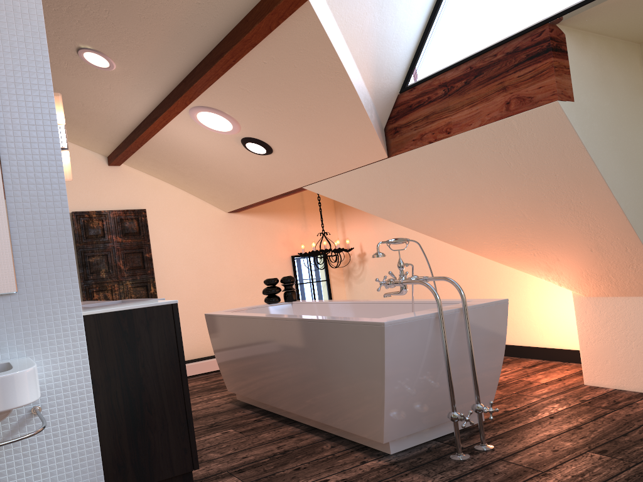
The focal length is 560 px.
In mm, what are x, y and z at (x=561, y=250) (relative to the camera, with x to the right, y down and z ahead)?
(1387, -72, 3213)

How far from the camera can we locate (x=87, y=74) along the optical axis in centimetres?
362

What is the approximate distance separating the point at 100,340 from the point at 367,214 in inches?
168

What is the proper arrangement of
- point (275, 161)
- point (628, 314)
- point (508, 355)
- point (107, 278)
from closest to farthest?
point (628, 314), point (275, 161), point (508, 355), point (107, 278)

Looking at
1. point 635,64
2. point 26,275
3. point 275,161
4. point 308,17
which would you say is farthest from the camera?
point 275,161

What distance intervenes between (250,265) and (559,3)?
3938 millimetres

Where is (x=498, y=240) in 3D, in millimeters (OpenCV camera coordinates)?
(1108, -145, 3477)

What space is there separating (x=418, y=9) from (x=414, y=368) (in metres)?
1.98

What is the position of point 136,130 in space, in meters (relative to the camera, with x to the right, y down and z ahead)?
(-1.42, -1.02, 4.28)

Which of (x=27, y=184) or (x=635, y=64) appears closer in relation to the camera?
(x=27, y=184)

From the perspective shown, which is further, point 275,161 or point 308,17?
point 275,161

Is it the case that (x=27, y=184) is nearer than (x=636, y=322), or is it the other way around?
(x=27, y=184)

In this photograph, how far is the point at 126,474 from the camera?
6.52ft

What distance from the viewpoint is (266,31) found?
2631 mm

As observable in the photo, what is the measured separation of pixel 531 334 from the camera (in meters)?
4.39

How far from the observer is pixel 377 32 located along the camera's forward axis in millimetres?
3004

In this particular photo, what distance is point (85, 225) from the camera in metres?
4.92

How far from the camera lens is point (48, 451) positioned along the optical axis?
163 cm

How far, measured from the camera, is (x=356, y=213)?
20.0 feet

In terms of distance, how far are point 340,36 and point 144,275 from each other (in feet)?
10.4

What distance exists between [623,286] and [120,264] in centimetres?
402

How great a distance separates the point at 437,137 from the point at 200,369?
321 centimetres

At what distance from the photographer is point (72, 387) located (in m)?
1.67
